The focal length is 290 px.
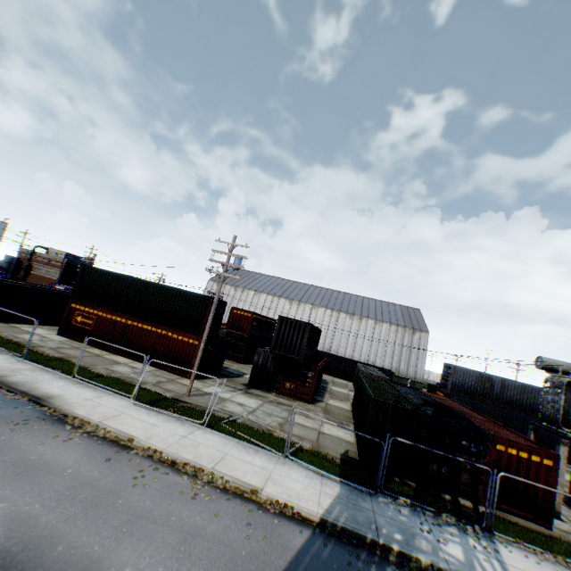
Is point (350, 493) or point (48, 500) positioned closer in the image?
point (48, 500)

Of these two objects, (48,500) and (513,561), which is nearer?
(48,500)

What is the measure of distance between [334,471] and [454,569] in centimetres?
482

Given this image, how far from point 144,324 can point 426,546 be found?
20397mm

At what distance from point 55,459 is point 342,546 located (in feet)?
28.1

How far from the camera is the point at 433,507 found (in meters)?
11.0

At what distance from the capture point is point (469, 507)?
39.9 ft

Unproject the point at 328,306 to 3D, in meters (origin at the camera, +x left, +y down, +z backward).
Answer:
(-9.13, 4.42, -60.22)

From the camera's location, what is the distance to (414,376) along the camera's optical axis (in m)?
52.1

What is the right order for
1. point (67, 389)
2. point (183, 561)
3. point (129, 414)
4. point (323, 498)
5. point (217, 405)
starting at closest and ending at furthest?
1. point (183, 561)
2. point (323, 498)
3. point (129, 414)
4. point (67, 389)
5. point (217, 405)

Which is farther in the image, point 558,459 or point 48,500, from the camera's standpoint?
point 558,459

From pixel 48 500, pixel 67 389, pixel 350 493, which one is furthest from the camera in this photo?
pixel 67 389

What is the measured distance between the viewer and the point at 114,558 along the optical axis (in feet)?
19.1

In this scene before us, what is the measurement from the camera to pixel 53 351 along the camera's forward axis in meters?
18.0

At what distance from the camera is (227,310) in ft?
204

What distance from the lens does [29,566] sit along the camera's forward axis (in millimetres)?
5254

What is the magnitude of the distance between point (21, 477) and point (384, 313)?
60.4 metres

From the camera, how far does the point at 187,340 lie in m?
20.7

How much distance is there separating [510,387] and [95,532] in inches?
1420

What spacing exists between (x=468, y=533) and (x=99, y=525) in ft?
37.3

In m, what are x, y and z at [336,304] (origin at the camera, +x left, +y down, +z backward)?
(-11.11, 4.16, -61.84)

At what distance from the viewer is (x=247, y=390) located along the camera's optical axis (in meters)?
21.3

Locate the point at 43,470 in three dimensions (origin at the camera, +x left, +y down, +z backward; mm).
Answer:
(6605, 5048, -7785)
